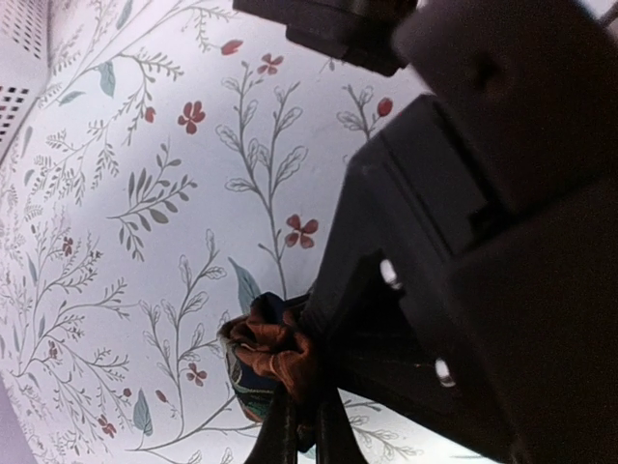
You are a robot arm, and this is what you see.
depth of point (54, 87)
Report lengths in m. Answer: Roughly 0.202 meters from the viewpoint.
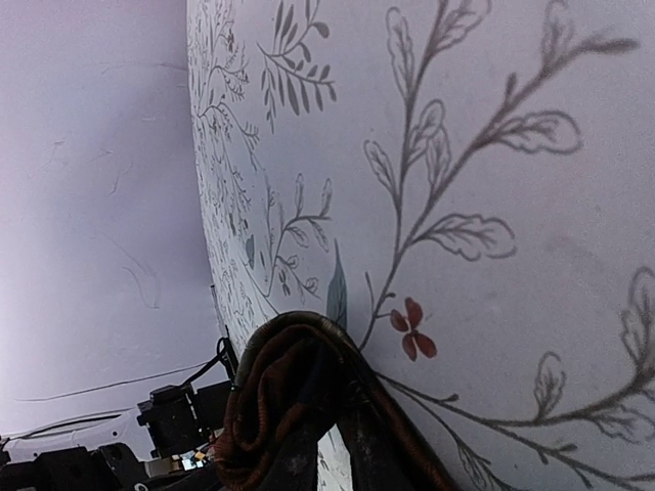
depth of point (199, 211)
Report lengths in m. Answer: Roughly 0.522 meters from the viewpoint.
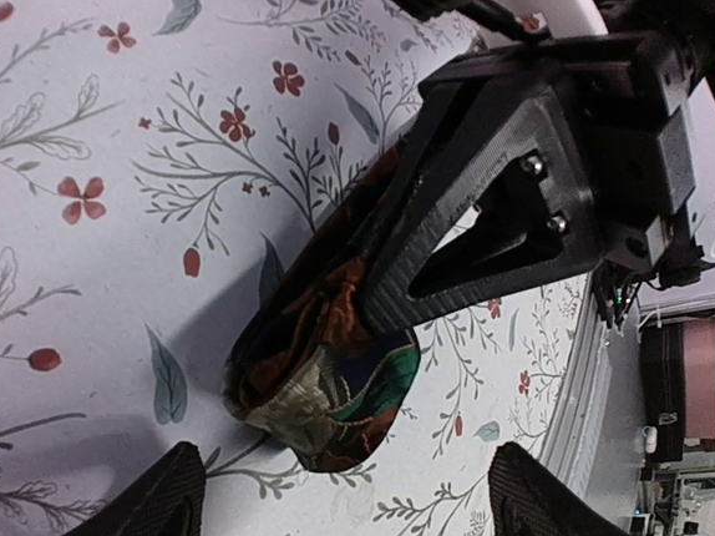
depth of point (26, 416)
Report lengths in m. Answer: Roughly 0.075 meters from the viewpoint.
